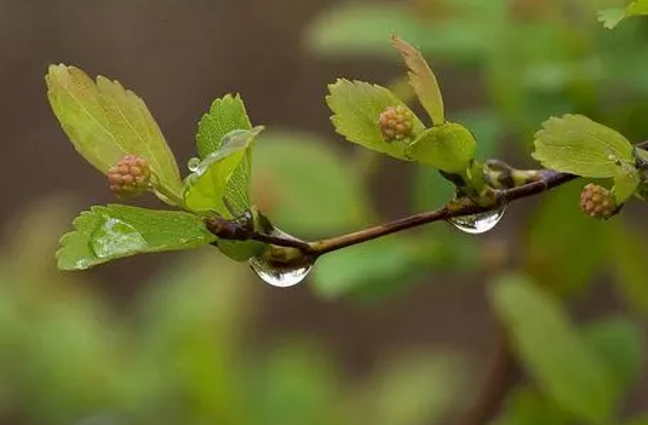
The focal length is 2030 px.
Prompt: Tell me the distance from the viewpoint to the clear water bead @ column 279, row 273.
Response: 151mm.

Prompt: I want to know how far the green leaf @ column 127, row 234 is from the camera.
Response: 148mm.

Prompt: the depth at the spot at column 240, row 231?
Response: 146mm.

